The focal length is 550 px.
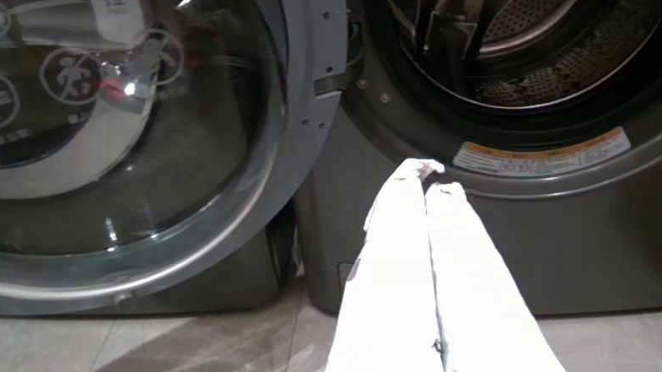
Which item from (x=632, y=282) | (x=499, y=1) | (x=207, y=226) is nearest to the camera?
(x=207, y=226)

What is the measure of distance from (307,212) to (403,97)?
0.229 meters

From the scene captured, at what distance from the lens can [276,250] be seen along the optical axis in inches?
37.01

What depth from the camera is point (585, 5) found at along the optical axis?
1095mm

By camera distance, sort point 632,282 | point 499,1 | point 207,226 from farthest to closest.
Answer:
point 499,1, point 632,282, point 207,226

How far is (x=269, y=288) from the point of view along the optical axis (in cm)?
96.6

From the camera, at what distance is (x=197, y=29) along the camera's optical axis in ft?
2.220

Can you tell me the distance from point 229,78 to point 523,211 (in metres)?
0.441

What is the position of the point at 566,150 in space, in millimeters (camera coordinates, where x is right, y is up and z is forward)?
(326, 50, 746)

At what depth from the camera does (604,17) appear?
107.1 cm

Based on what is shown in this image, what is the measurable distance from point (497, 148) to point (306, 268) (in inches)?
14.69

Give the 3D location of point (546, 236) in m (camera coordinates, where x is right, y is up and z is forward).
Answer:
(0.323, -0.075, 0.800)

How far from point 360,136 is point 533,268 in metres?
0.364

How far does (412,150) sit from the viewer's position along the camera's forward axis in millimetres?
742

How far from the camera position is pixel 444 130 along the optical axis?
2.451 ft

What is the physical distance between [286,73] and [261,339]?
0.533 metres

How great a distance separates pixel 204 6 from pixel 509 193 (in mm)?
463

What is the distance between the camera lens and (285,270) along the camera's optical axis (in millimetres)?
995

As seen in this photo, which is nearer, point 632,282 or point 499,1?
point 632,282

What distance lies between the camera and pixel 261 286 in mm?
954

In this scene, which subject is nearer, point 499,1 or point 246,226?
point 246,226

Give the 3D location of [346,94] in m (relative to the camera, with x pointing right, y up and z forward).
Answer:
(0.019, 0.114, 0.695)
